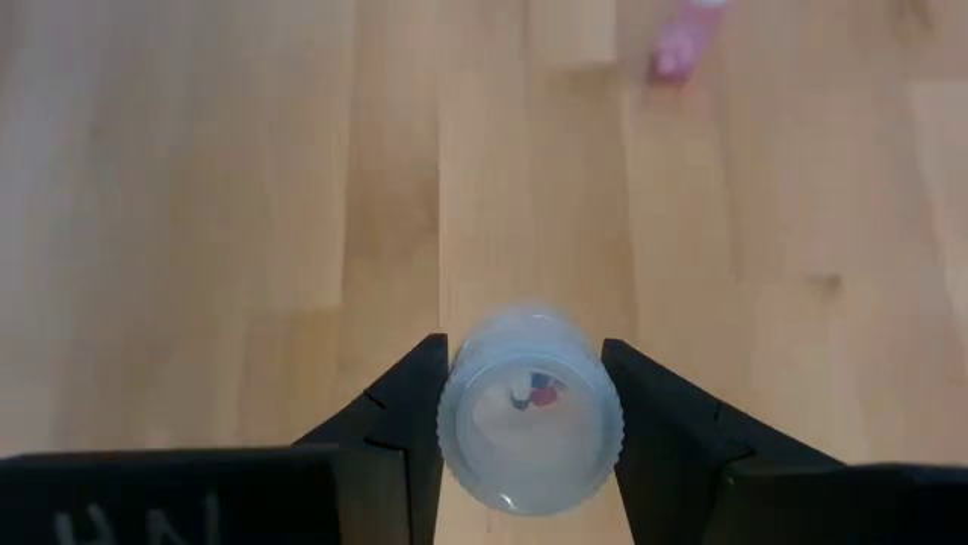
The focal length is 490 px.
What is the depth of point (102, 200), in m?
0.255
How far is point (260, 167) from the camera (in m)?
0.253
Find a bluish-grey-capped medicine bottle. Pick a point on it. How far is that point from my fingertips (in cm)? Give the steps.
Where the fingertips would meet: at (533, 362), depth ≈ 11.0 cm
Bluish-grey-capped medicine bottle: at (528, 427), depth ≈ 8.8 cm
Forward = object depth − fingertip depth = 8.8 − 11.0 = -2.2 cm
Right of the fingertips ≈ -0.3 cm
Down from the fingertips ≈ 0.8 cm
Straight-line distance = √(forward² + right² + down²) = √((-2.2)² + (-0.3)² + 0.8²) = 2.4 cm
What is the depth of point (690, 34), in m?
0.229
